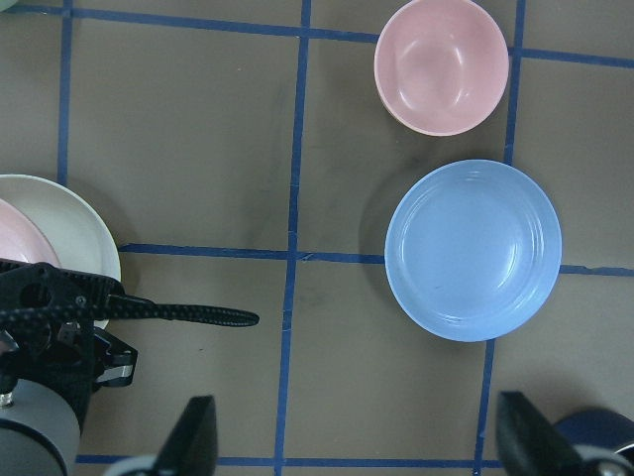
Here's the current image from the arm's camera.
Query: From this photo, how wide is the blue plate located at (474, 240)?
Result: 19.5 centimeters
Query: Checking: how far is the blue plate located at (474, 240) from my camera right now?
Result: 52.4 centimeters
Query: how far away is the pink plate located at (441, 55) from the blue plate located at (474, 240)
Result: 20.7 centimeters
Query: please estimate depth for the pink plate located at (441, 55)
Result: 49.8 centimeters
